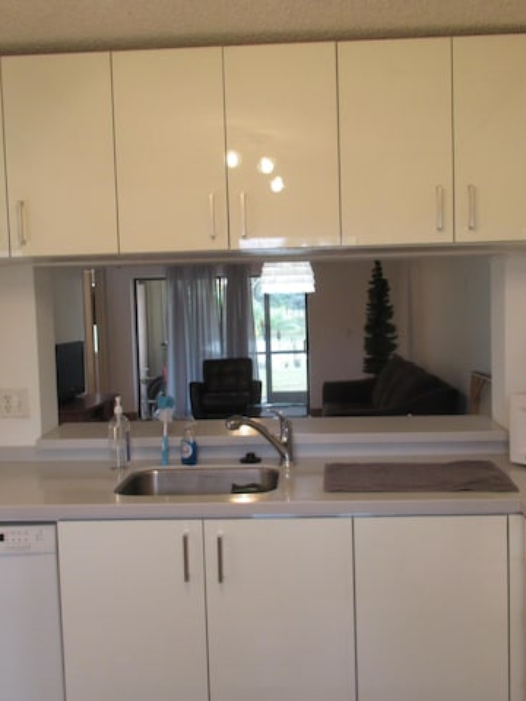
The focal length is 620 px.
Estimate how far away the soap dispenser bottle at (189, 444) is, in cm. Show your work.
Opposite edges: (189, 422), (189, 465)
Real span ≈ 14.9 cm
Apparent span = 465 − 422 = 43 px
Depth = focal length × real span ÷ apparent span = 620 × 14.9 ÷ 43 = 214.8 cm
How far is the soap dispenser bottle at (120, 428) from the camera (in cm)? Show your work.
Opposite edges: (118, 395), (121, 469)
Real span ≈ 26.1 cm
Apparent span = √((121 − 118)² + (469 − 395)²) = 74 px
Depth = focal length × real span ÷ apparent span = 620 × 26.1 ÷ 74 = 218.7 cm
